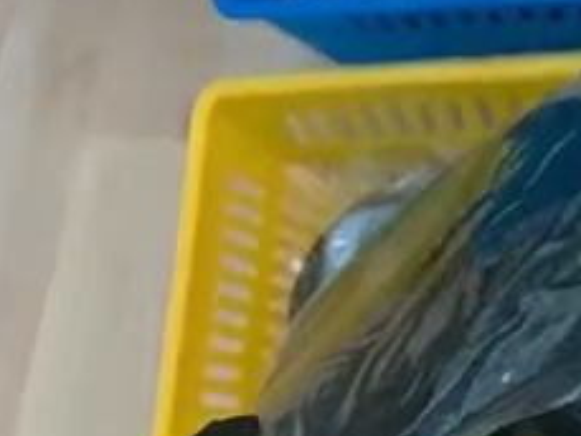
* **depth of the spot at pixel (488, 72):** 18 centimetres
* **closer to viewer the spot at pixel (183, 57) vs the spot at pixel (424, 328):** The spot at pixel (424, 328)
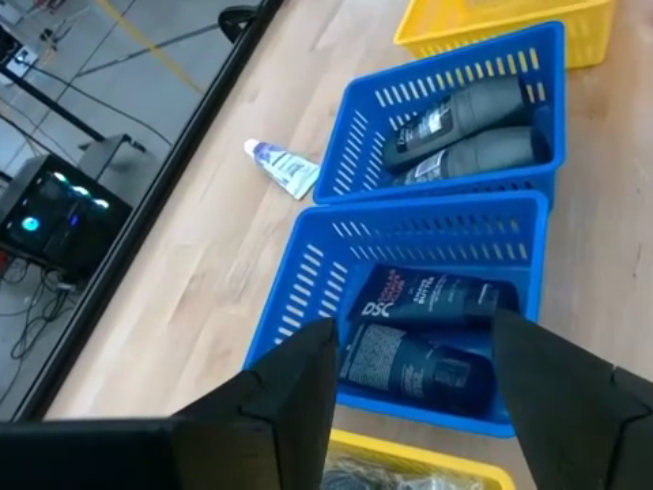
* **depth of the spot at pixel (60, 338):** 46 centimetres
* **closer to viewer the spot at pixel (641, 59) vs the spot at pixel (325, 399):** The spot at pixel (325, 399)
